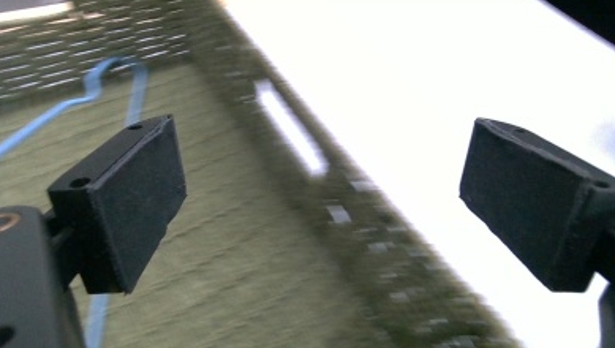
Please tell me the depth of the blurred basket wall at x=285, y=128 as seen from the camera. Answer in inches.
Its depth is about 9.0 in.

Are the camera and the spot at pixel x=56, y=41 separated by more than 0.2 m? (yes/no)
Yes

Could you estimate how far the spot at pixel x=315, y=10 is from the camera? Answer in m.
About 0.453 m.

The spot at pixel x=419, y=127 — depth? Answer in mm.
Looks like 366 mm.

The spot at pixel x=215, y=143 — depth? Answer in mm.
Close to 302 mm.

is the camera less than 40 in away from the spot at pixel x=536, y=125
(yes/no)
Yes

